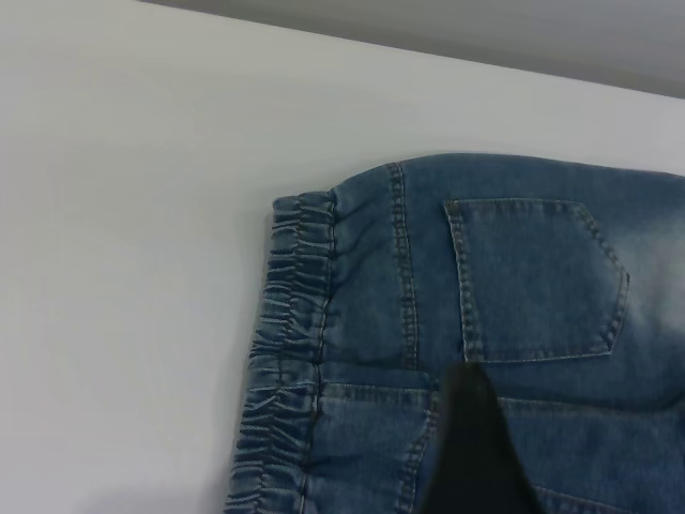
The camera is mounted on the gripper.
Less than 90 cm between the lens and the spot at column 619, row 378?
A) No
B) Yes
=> B)
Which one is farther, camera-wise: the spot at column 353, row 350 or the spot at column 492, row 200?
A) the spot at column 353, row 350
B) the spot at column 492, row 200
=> B)
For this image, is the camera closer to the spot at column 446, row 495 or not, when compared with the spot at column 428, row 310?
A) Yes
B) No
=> A)
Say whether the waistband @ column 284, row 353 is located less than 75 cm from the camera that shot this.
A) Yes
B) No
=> A)
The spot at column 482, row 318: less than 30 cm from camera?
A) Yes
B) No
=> B)
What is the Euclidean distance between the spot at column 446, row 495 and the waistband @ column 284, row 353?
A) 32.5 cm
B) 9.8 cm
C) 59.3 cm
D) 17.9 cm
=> A)
